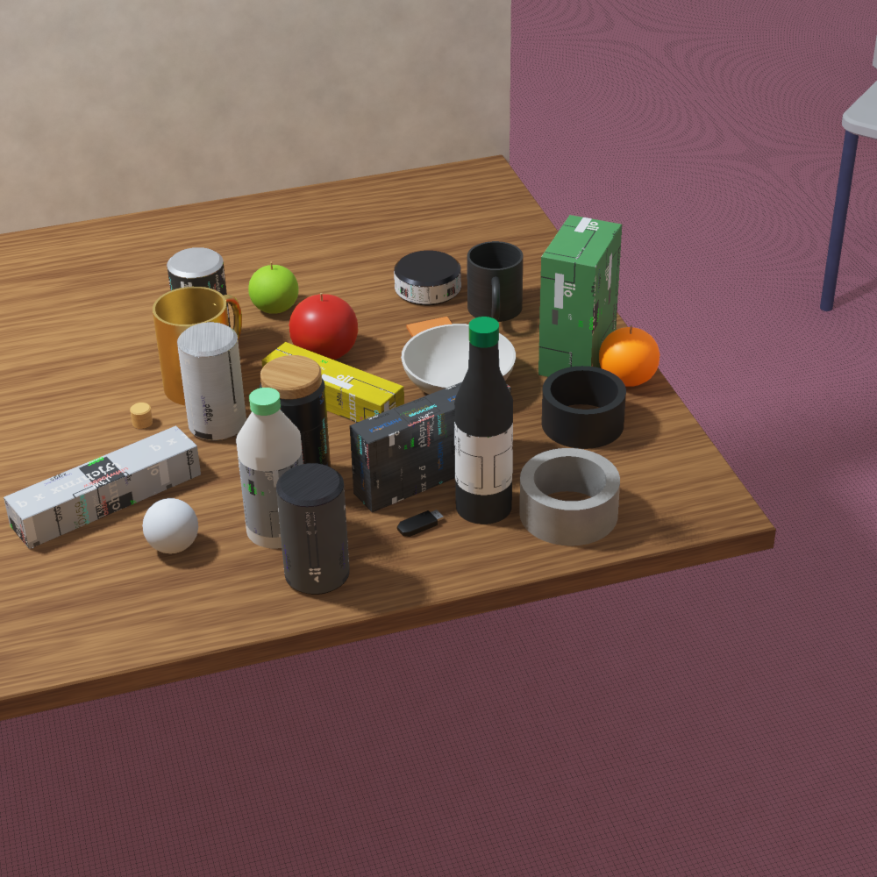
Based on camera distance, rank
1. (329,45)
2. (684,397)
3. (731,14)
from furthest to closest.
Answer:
1. (731,14)
2. (684,397)
3. (329,45)

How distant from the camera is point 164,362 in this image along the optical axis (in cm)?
189.6

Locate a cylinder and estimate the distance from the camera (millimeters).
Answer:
[141,415], 1869 millimeters

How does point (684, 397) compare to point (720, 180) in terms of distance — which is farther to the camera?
point (720, 180)

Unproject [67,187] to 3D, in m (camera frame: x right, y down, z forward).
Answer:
(-0.502, -0.341, 2.233)

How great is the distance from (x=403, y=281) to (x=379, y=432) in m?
0.405

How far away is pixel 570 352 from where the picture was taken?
6.291ft

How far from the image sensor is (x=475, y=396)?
1.648 m

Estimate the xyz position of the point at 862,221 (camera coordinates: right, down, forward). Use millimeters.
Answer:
(1014, -519, 3938)

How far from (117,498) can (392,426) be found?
30.6cm

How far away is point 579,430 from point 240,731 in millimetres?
1076

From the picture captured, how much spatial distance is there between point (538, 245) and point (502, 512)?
571 millimetres

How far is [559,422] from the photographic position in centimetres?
182.9

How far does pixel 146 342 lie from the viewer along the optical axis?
6.642ft

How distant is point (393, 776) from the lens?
257.9 centimetres

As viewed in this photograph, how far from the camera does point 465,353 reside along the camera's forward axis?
6.468 ft

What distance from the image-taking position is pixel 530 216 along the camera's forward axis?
225.9cm

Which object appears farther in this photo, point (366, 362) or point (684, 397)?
point (684, 397)
